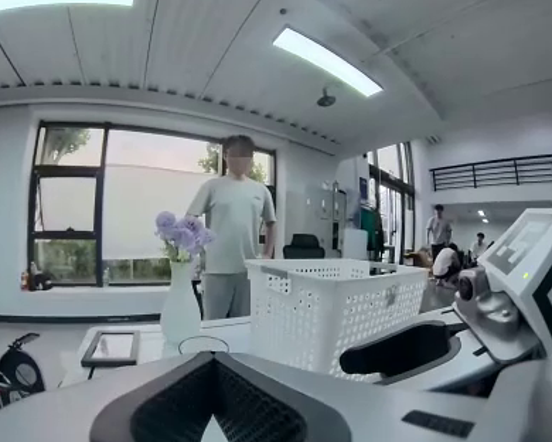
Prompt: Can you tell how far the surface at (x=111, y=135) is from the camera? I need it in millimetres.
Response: Around 2220 millimetres.

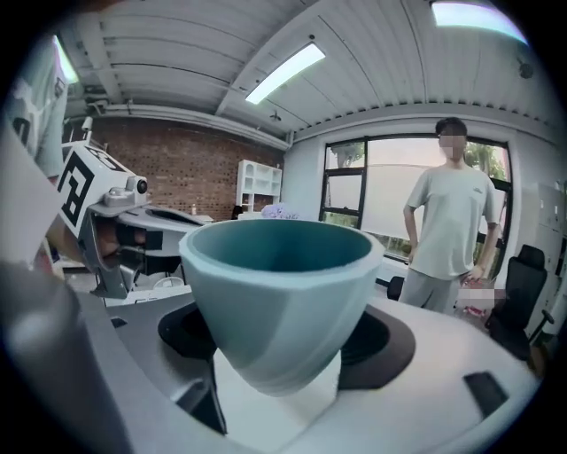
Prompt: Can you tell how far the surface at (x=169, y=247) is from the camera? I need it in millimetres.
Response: Around 109 millimetres.

